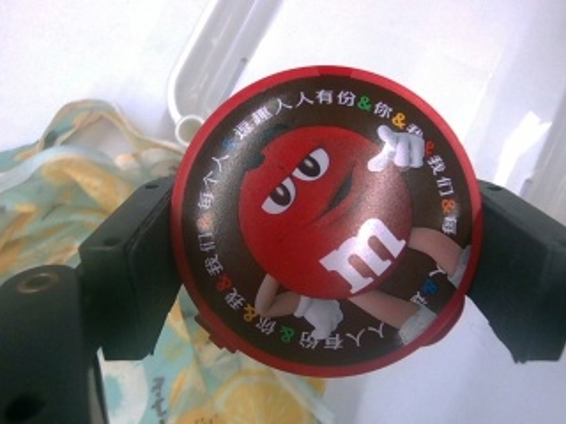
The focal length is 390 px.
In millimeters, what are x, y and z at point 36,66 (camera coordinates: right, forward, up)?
(-158, 248, 94)

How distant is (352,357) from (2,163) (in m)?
0.231

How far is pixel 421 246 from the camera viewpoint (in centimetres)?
8.5

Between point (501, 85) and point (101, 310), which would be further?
point (501, 85)

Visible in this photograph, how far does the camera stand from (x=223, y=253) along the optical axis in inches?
3.46

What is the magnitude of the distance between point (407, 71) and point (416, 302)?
17.3 centimetres

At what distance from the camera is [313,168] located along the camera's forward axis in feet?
0.279

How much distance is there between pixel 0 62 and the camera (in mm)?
251

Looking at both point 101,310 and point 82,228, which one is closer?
point 101,310

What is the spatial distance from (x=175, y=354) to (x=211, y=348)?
63 mm

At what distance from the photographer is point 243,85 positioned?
230 millimetres

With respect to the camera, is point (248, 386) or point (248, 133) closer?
point (248, 133)

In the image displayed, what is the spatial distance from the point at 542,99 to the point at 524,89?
0.011m

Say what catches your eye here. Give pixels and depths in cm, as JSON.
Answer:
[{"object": "yellow-and-green patterned cloth", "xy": [13, 202], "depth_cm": 18.6}, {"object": "white plastic tray", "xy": [209, 73], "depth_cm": 22.3}]

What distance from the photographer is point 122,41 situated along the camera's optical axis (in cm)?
24.3

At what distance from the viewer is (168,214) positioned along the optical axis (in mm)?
90

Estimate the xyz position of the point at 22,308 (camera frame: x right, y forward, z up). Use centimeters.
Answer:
(-4.3, 6.3, -1.6)

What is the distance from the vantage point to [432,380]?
202mm
